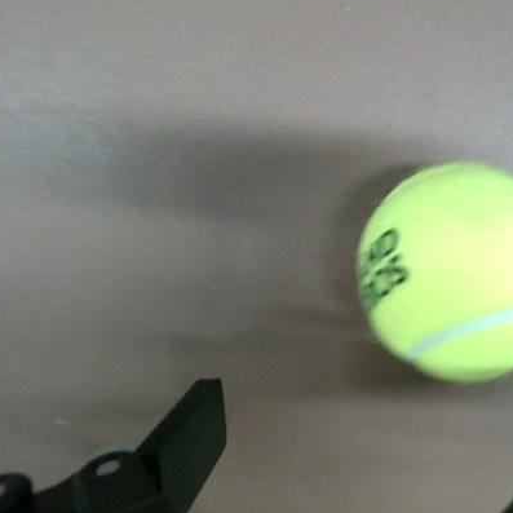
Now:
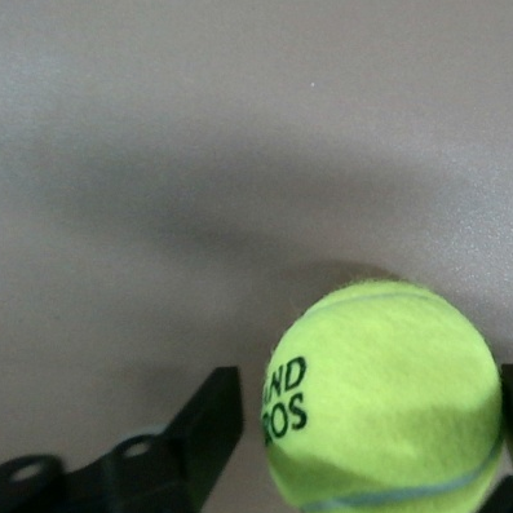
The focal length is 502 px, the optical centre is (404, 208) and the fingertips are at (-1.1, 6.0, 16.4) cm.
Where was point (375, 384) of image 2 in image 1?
[460, 234]
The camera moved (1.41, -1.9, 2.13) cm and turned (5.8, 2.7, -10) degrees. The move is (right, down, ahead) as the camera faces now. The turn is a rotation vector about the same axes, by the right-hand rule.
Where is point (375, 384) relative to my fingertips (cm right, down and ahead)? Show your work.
Match in image 1: (460, 234)
Lens distortion: small
Without the rotation = (460, 234) rotated by (-5.8, -2.7, 10) degrees = (427, 292)
Parallax in y = 292 - 384 = -92 px
Pixels from centre = 292 - 208 = 84 px
Depth = (focal length · move down - pixels from centre · move ahead) / parallax = (502 · (-1.9) - 84 · 2.13) / (-92) = (-953.8 - 178.92) / (-92) = -1132.72 / (-92) = 12.3 cm
Right of the camera = (x - centre x) · depth / focal length = (375 - 404) · 12.3 / 502 = -0.7 cm
Down from the camera = (y - centre y) · depth / focal length = (384 - 208) · 12.3 / 502 = 4.3 cm
Offset = (right, down, depth) - fingertips = (-0.7, 4.3, 12.3) - (-1.1, 6.0, 16.4) = (0.4, -1.7, -4.1) cm
Between the fingers? no
